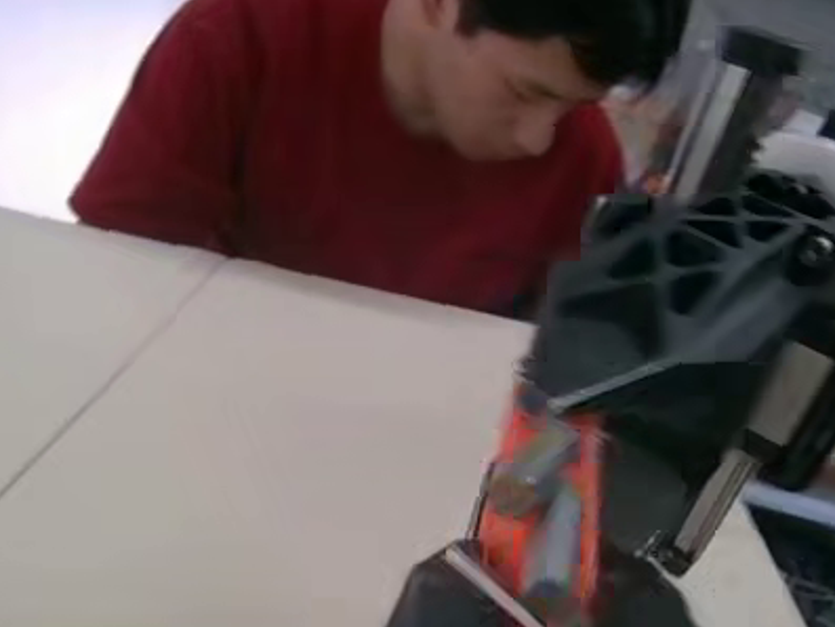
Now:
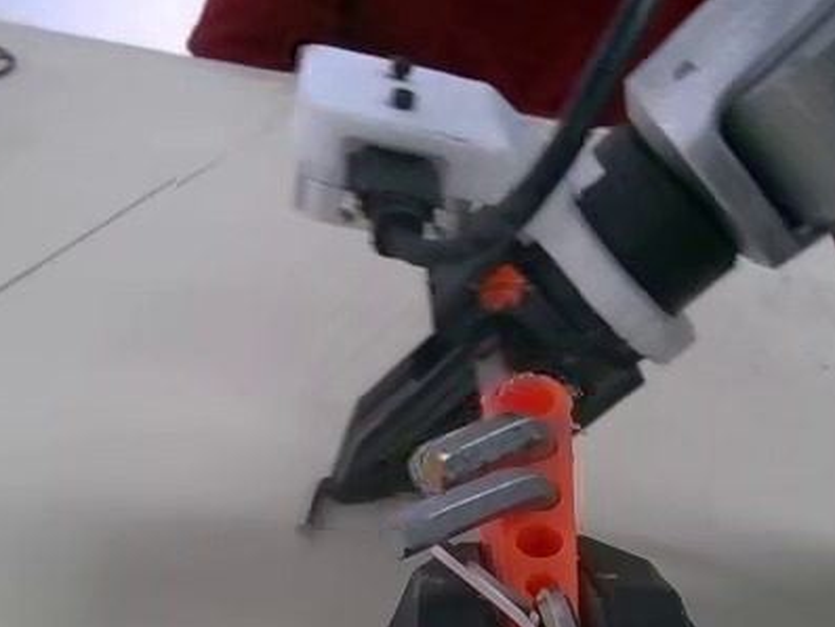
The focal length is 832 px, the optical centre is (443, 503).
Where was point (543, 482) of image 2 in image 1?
moved
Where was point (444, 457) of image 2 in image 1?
moved
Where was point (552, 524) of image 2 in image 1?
moved
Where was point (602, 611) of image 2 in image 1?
on the gripper
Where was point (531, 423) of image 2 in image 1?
moved
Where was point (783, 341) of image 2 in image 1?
hidden
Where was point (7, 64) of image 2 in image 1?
out of view
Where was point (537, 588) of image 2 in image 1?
on the gripper
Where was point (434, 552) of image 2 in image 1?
on the gripper
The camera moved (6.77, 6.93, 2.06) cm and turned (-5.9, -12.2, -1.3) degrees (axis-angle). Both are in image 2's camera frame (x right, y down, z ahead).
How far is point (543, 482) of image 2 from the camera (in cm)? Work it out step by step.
In image 1: it moved, so can't triangulate
Depth by eye ≈ 8.4 cm
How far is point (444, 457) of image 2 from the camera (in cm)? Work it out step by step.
In image 1: it moved, so can't triangulate
Depth by eye ≈ 8.3 cm
